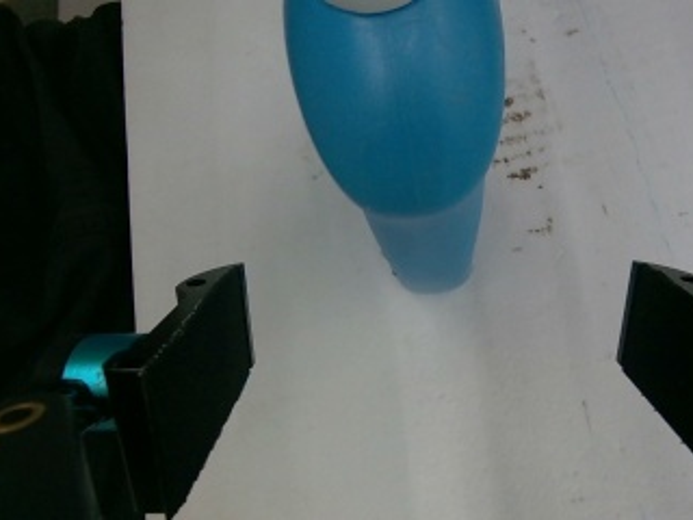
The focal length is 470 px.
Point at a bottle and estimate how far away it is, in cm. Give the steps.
Pixel: (410, 131)
Opposite edges: (315, 146), (494, 146)
Size in pixels = 494 - 315 = 179 px
Actual size ≈ 4.3 cm
Distance = focal length × actual size / size in pixels = 470 × 4.3 / 179 = 11.3 cm
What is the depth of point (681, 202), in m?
0.249
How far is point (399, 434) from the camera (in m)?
0.243
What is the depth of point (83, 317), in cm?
27.7
